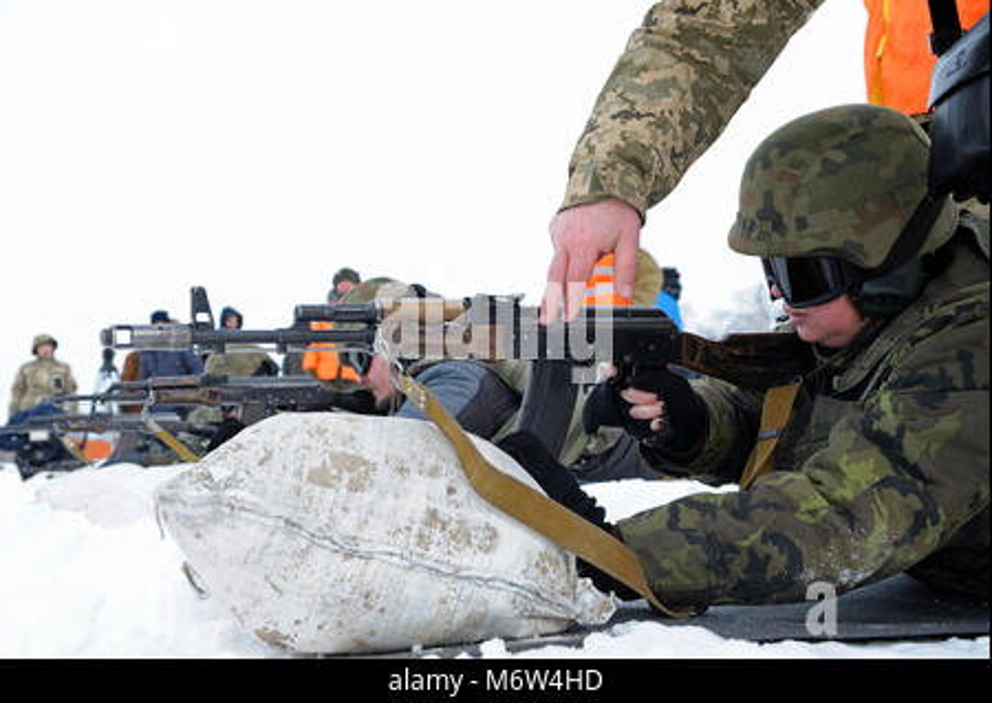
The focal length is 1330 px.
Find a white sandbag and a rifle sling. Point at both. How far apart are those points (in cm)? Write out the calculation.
White sandbag: at (364, 541), depth: about 145.7 cm
Rifle sling: at (536, 503), depth: about 152.6 cm
Difference across the image: about 19.4 cm
Depth difference = 152.6 - 145.7 = 6.9 cm
Distance = sqrt(difference across the image^2 + depth difference^2) = sqrt(19.4^2 + 6.9^2) = 20.6 cm
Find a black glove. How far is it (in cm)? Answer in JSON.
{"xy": [565, 496], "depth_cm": 165.6}
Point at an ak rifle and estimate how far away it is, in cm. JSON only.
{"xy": [492, 340], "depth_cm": 180.6}
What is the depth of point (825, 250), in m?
1.525
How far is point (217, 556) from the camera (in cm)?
143.6
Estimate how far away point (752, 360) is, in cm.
184.3
